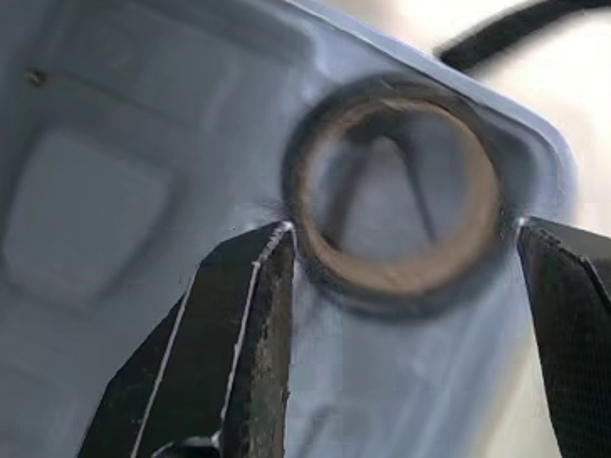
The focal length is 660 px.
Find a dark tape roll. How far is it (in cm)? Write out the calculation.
Pixel: (433, 279)
Opposite edges: (366, 79), (425, 317)
Apparent size = √((425 − 366)² + (317 − 79)²) = 245 px
Actual size ≈ 4.7 cm
Distance from the camera = focal length × actual size ÷ apparent size = 660 × 4.7 ÷ 245 = 12.7 cm
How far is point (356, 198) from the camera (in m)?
0.126
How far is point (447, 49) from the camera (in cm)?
14.0
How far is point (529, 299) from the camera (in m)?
0.116
